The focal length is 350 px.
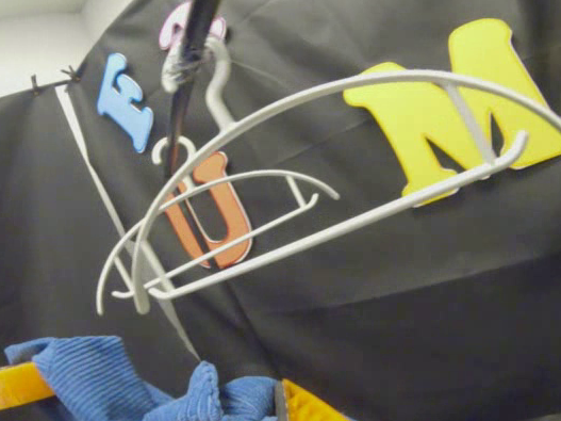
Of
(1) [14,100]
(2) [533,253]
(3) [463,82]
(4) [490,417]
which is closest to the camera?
(3) [463,82]

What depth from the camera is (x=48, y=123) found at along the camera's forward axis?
2.717 feet

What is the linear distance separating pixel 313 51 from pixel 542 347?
0.819 meters

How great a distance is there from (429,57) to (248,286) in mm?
723

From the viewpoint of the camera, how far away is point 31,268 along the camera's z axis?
820 millimetres

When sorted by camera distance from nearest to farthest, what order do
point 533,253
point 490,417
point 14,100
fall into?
point 533,253, point 490,417, point 14,100

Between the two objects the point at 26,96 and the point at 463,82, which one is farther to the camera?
the point at 26,96

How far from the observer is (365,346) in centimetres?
72.3

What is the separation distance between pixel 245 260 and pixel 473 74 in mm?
687

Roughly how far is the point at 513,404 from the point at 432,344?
1.013ft

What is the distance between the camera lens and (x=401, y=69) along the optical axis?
0.526 metres

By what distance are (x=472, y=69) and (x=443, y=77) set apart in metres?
0.417

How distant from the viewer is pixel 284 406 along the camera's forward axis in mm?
104

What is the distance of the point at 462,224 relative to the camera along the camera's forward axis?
54.7 centimetres

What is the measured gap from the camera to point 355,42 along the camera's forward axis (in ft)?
1.839

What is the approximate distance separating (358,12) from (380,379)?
3.039 feet

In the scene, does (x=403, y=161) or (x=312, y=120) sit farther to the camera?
(x=312, y=120)

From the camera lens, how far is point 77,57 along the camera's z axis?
1759 mm

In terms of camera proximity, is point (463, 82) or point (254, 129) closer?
point (463, 82)

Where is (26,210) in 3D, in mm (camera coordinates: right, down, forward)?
(-751, -27, 811)

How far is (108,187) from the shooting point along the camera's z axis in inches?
42.34

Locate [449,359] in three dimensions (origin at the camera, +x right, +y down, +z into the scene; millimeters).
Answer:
(377, 354, 612)

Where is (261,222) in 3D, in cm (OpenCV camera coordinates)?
(-4.4, 3.1, 79.7)
